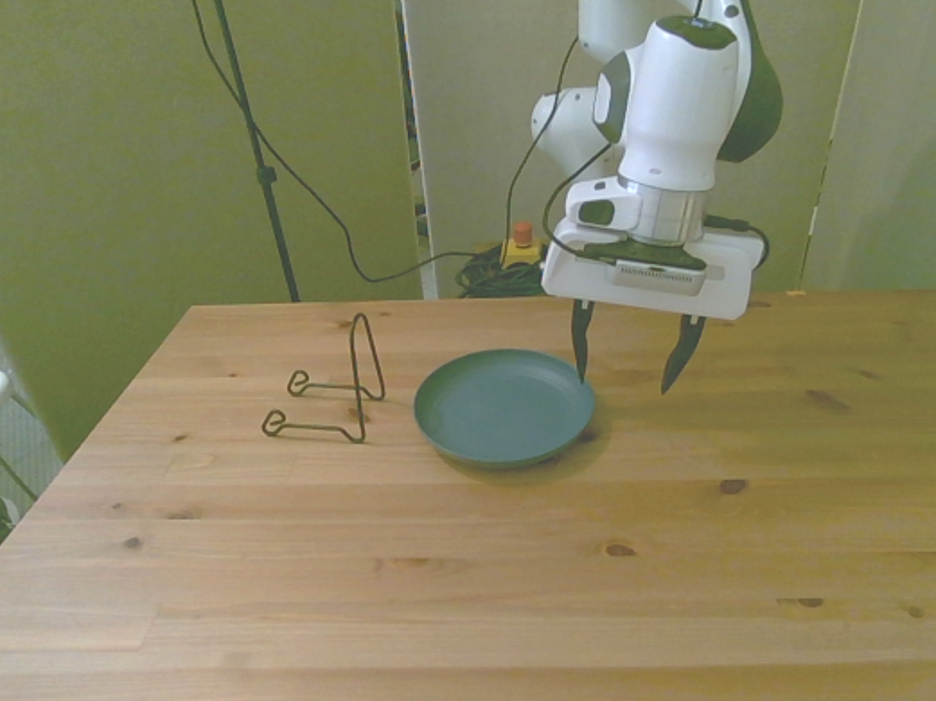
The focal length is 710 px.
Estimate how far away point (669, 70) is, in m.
0.566
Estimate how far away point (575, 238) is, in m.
0.650
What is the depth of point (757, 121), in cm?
66.3
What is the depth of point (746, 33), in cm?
69.7
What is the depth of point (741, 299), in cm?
66.9
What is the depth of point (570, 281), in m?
0.680
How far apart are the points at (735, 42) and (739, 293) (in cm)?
22.0
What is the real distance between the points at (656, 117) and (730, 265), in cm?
15.8
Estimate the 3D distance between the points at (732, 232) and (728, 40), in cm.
16.9
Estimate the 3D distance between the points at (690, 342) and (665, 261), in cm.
9.2
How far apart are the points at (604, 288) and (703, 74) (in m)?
0.208
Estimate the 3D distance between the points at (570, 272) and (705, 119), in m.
0.182
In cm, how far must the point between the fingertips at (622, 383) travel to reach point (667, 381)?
4.7
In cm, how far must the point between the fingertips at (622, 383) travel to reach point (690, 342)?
8.6
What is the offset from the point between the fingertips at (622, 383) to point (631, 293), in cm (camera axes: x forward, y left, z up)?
-6.9, 0.3, 9.0
